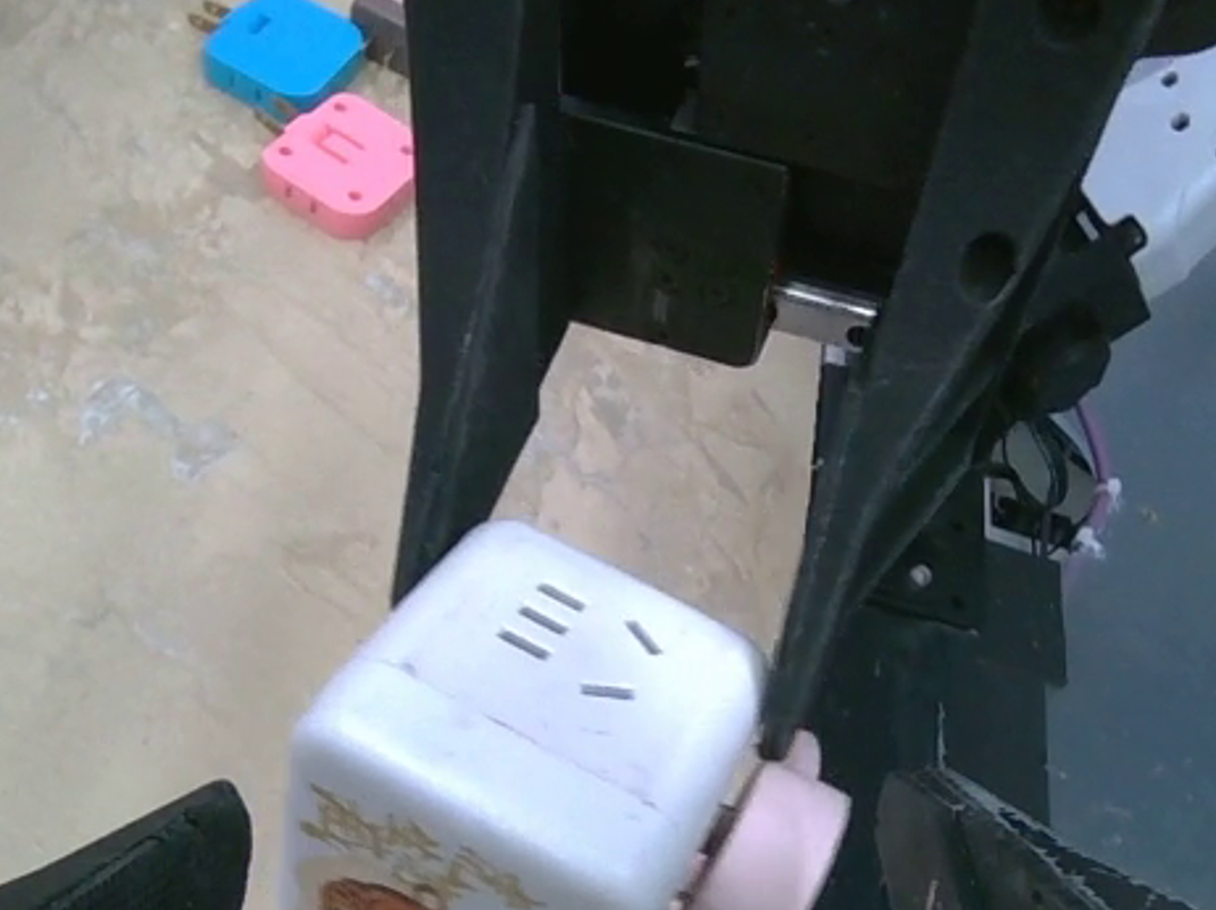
Would the blue plug be on the right or left hand side of a person looking over the camera's shoulder?
left
After turning this image 90 degrees to the left, is the pale pink block at (343, 156) in the bottom or top half?
bottom
After a pan to centre the blue plug that goes twice as far as needed, on which side of centre does the blue plug end up, right or left?
right
If someone accidentally deleted half the image and the pale pink block at (343, 156) survived, which half went, left or right?
right
